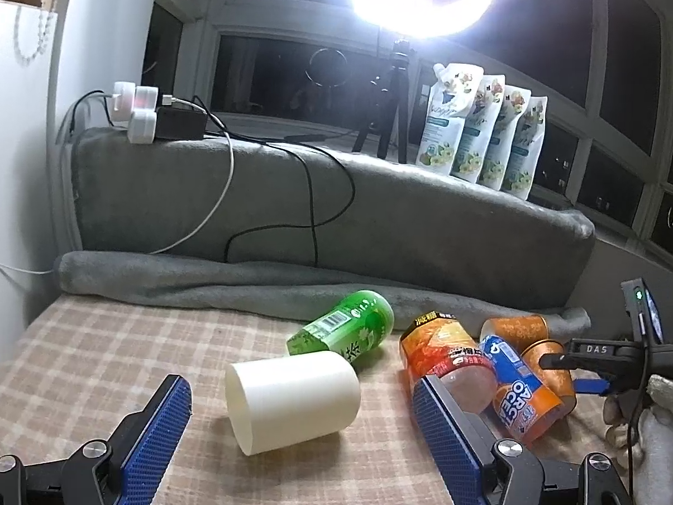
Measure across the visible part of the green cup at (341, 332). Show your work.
Actual span ≈ 5.8 cm
Edge pixels: (327, 312), (359, 357)
Span in pixels = √((359 - 327)² + (357 - 312)²) = 55 px
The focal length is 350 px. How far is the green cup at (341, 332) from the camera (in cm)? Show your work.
Distance from the camera = focal length · actual span / span in pixels = 350 · 5.8 / 55 = 36.9 cm
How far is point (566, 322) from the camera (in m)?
0.445
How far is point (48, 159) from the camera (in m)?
0.362
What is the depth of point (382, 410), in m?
0.318
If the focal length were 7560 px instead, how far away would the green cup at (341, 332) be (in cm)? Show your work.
Distance from the camera = focal length · actual span / span in pixels = 7560 · 5.8 / 55 = 797.2 cm
